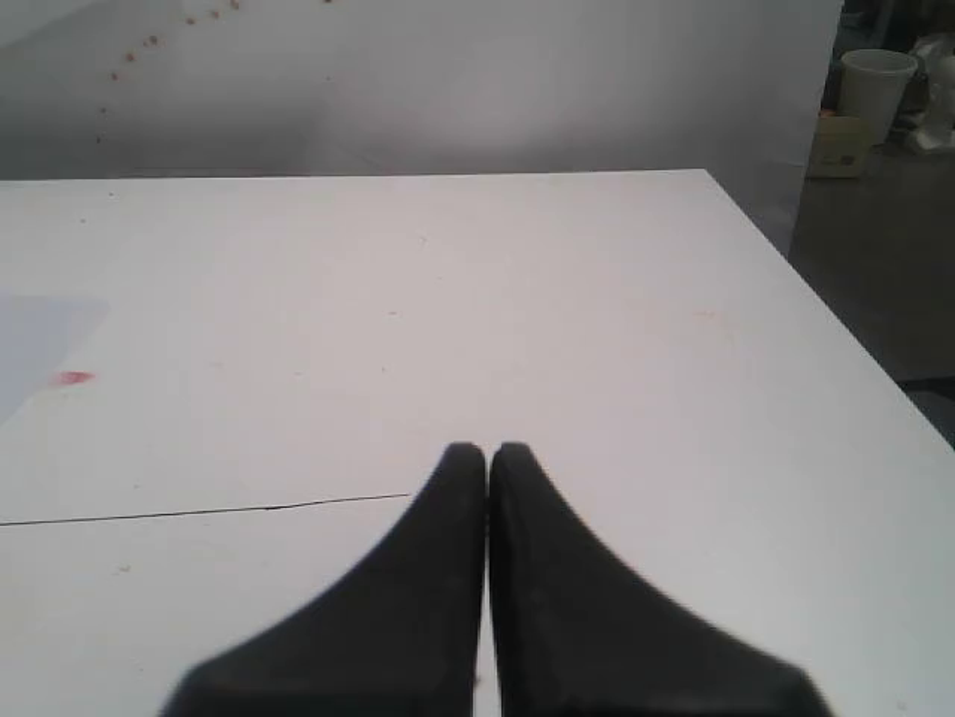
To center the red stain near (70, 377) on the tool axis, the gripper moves 22.8 cm to the left and 10.0 cm down.
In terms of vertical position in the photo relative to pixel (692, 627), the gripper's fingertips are further up.
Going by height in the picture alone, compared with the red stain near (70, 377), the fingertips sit lower.
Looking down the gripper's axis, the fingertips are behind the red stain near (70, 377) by 28.7 cm.
